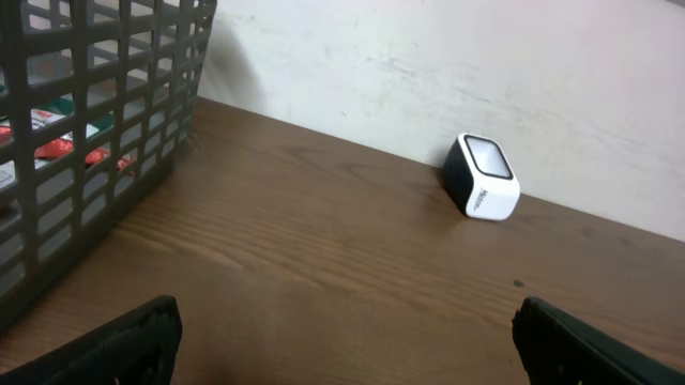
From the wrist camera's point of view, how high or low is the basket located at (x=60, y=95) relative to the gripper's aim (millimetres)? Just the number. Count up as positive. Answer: 42
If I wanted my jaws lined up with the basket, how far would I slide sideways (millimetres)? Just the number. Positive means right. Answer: -134
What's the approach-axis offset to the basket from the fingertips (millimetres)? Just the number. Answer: 95
